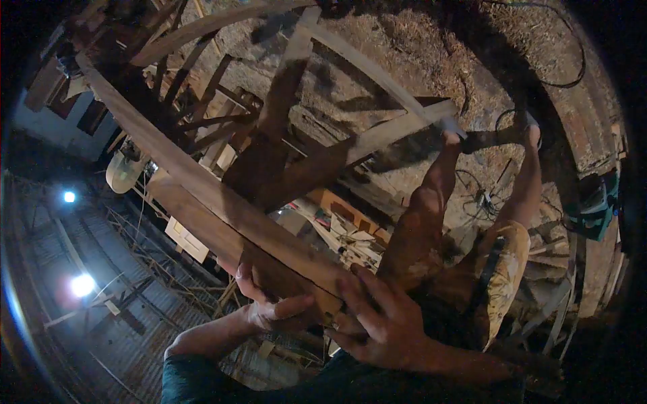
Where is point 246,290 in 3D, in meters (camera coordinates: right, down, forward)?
(-0.078, 0.093, 0.202)

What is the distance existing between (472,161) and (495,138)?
0.21 meters

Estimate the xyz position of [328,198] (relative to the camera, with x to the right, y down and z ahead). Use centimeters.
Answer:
(7.5, -5.3, 164.2)

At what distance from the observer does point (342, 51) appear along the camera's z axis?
0.48 m

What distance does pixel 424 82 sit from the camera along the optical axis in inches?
25.63

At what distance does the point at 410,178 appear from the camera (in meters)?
1.39

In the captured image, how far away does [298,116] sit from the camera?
154.4cm

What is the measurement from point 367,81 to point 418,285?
92.5 centimetres

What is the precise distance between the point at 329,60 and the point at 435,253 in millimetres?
984

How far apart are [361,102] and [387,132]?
651 millimetres

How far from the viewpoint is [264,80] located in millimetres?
1328

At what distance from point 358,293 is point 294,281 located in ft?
0.24

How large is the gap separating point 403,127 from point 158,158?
0.56m

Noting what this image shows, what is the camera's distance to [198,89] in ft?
7.34

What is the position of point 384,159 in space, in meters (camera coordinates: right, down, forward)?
(0.432, -0.302, 1.297)

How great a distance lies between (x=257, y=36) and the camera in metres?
0.93

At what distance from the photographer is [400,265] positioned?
0.45 m

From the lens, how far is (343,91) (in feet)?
3.31
